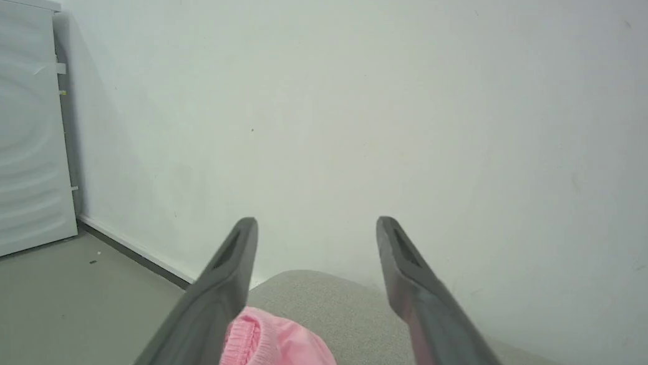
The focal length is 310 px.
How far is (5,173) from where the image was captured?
3.537ft

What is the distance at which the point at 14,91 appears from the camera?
1064 mm

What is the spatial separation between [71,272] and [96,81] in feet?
2.501

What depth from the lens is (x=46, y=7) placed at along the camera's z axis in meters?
1.105

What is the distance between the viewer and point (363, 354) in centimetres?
35.8

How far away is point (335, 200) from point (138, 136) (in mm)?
789

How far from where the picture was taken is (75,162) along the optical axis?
137.3cm

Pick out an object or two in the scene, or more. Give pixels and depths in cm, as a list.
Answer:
- garment [285, 364]: 26.3 cm

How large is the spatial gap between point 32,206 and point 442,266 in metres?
1.498

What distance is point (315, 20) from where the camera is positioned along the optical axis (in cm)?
63.8

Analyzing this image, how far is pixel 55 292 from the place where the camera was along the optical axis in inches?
41.67

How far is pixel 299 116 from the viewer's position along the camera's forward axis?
0.702 metres

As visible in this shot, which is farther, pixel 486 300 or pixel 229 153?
pixel 229 153

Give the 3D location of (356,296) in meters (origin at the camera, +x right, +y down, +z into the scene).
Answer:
(0.053, 0.187, 0.493)

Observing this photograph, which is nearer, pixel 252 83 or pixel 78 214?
pixel 252 83

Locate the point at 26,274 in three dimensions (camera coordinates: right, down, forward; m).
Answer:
(-1.164, 0.359, 1.140)

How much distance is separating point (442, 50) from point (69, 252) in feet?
5.460

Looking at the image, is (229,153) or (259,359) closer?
(259,359)
